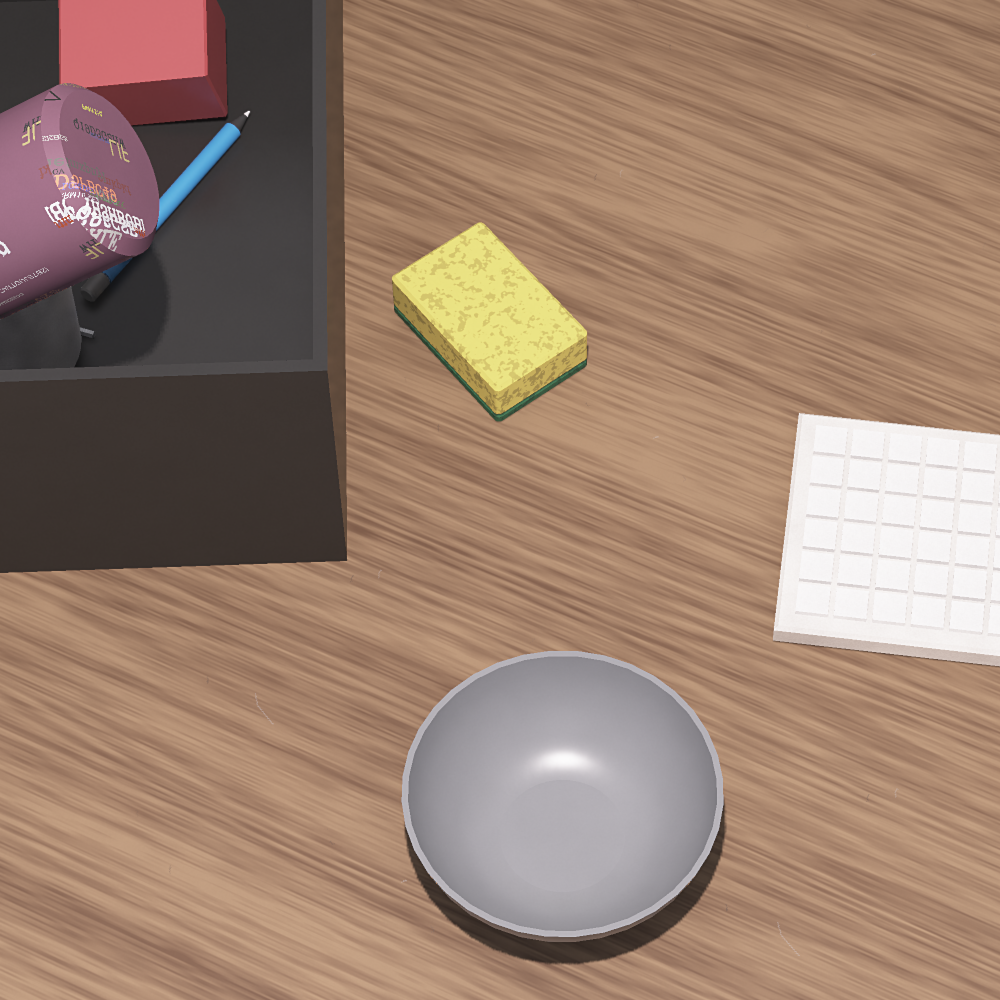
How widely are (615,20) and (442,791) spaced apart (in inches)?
19.80

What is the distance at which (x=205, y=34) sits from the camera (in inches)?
73.24

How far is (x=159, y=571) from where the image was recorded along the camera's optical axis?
1.765m

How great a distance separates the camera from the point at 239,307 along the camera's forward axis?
184.7 cm

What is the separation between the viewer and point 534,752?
169.6 cm

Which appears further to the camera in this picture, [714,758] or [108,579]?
[108,579]

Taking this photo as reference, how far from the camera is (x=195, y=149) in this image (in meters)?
1.904

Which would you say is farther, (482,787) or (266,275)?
(266,275)

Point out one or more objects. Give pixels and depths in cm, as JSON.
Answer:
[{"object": "sponge", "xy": [489, 321], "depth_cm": 180.5}, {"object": "block", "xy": [147, 56], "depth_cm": 186.0}]

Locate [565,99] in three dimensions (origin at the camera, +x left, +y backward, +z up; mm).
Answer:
(-36, -1922, 220)

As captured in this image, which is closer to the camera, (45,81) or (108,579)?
(108,579)

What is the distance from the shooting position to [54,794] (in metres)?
1.698

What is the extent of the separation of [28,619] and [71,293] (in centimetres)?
17.3

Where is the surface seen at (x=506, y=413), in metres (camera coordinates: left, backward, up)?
(-0.003, -1.806, 0.045)

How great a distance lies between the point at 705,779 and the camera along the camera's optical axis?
165.3 centimetres

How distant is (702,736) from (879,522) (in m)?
0.173

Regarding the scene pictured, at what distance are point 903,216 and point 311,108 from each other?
32.9 centimetres

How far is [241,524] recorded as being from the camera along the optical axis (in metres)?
1.734
